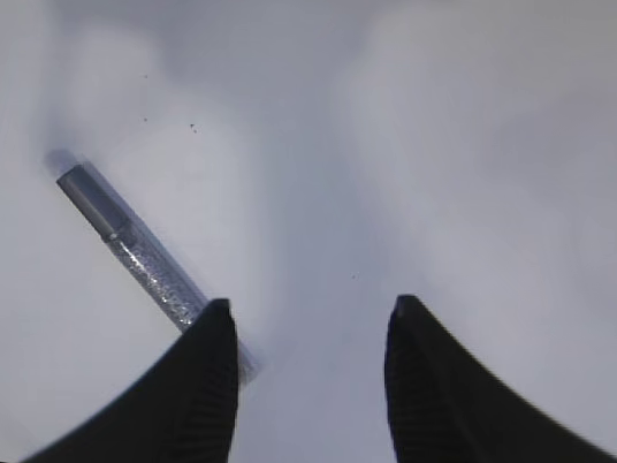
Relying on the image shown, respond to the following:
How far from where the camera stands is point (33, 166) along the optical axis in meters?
0.234

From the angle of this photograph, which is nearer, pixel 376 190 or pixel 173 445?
pixel 173 445

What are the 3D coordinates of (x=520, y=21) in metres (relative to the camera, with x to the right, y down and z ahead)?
(0.097, -0.096, 0.253)

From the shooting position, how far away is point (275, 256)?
268 millimetres

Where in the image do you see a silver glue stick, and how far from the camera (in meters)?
(135, 245), 0.243 meters

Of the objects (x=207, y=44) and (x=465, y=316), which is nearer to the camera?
(x=207, y=44)

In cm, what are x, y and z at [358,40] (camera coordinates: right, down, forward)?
(2.2, -8.3, 24.2)

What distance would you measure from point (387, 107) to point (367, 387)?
146 millimetres

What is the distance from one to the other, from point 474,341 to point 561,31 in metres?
0.162

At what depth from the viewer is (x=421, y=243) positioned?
0.923 ft

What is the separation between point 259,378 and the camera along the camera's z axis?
28.8cm

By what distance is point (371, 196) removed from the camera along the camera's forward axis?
26.8cm

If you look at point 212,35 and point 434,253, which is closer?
point 212,35

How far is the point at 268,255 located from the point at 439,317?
0.098m

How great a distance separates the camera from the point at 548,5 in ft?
0.831

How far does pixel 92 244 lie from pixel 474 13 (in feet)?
0.649

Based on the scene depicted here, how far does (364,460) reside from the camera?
31.8cm

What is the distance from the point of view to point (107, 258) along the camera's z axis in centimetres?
25.3
